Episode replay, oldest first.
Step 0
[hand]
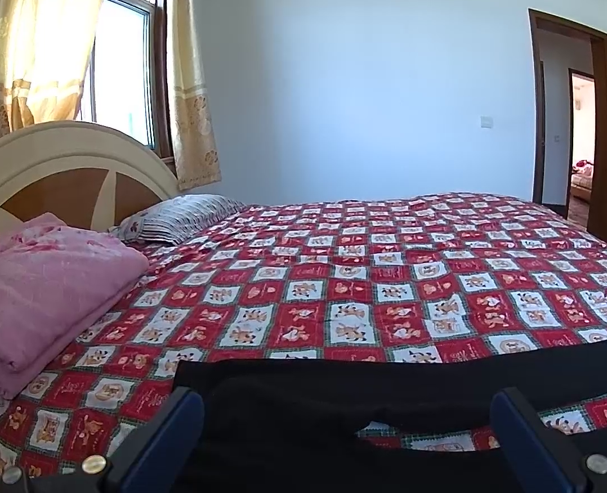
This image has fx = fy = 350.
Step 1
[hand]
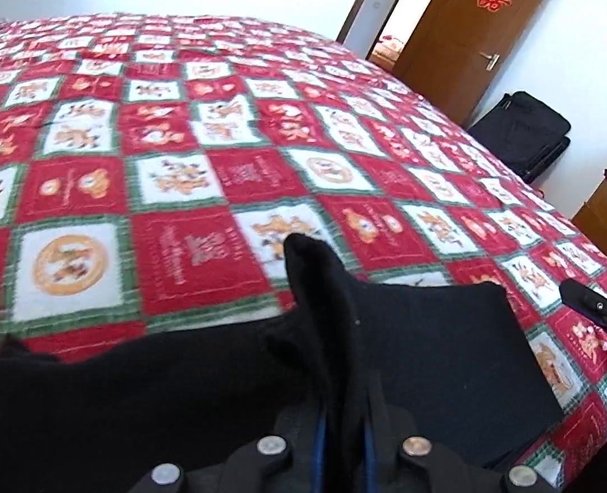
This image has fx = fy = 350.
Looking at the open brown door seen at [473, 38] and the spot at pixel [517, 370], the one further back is the open brown door seen at [473, 38].
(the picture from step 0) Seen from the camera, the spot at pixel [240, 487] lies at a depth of 28.9 centimeters.
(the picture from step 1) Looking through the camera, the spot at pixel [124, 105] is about 38.3 centimeters away.
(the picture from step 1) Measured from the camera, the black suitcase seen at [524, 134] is 187.6 centimeters away.
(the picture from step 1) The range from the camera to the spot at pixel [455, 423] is 16.7 centimeters.
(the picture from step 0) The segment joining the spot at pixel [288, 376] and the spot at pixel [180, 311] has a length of 35.9 centimeters.
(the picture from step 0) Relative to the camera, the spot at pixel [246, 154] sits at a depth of 253.4 centimeters.
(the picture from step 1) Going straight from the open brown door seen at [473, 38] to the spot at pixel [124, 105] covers 273.6 centimeters.
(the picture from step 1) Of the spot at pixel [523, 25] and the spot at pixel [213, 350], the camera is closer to the spot at pixel [213, 350].
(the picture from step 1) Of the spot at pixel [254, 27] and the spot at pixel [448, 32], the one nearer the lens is the spot at pixel [254, 27].
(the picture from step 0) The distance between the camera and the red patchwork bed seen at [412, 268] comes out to 81.7 centimeters.
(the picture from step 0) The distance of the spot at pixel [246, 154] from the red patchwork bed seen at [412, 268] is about 200.1 centimeters.
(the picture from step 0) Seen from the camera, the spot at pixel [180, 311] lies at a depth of 71.4 centimeters.
